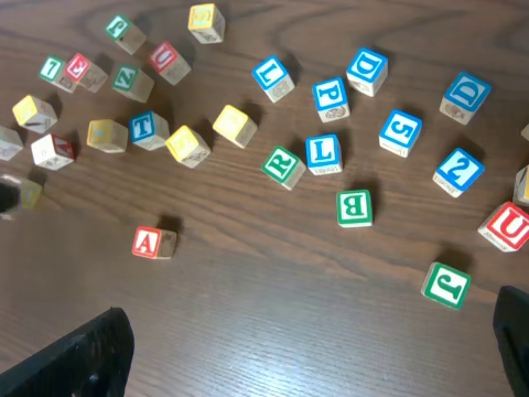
<question>Hey, is the cube seen at (460, 170) within 0.49 metres of your fingertips right now?</question>
<answer>yes</answer>
